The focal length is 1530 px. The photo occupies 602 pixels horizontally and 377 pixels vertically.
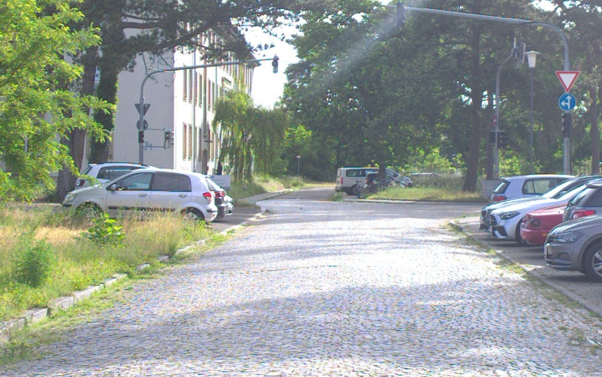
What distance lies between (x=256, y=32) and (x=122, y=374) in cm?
4833

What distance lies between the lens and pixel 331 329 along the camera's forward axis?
14740 millimetres

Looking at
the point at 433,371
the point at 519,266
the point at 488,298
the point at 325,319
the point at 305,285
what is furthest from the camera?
the point at 519,266

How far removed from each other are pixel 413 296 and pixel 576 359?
18.0 ft

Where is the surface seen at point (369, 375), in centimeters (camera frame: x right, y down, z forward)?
(51, 139, 1146)

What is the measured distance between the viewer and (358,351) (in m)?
13.1

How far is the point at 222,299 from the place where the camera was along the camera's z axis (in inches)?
716

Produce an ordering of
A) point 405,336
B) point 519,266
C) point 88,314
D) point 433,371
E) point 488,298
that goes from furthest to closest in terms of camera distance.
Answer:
point 519,266 → point 488,298 → point 88,314 → point 405,336 → point 433,371

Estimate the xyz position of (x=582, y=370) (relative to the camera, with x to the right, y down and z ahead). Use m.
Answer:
(2.30, 1.47, 12.46)

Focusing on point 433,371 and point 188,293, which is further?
point 188,293

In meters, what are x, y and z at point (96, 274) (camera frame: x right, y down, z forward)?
(-2.67, 1.11, 20.05)

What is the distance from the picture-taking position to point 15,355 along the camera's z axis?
1350 cm

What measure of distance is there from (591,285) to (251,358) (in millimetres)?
10346

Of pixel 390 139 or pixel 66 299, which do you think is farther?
pixel 390 139

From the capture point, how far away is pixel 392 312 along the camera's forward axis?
649 inches

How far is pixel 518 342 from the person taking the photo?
14279mm

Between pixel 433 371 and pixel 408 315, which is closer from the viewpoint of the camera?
pixel 433 371

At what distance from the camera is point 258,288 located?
19.8 m

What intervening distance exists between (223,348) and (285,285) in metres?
6.94

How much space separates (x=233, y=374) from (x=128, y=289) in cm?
908

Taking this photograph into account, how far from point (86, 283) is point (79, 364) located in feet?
21.2

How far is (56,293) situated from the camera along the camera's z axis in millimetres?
17105

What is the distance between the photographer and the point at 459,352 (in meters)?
13.3
